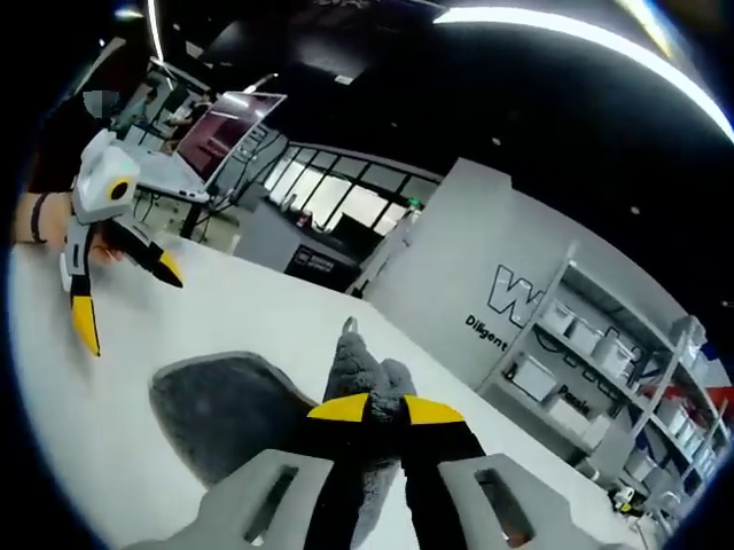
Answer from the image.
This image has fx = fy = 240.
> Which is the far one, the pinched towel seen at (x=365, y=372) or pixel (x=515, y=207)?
pixel (x=515, y=207)
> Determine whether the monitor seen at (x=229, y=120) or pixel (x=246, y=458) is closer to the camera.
pixel (x=246, y=458)
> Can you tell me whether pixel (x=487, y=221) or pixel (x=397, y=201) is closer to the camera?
pixel (x=487, y=221)
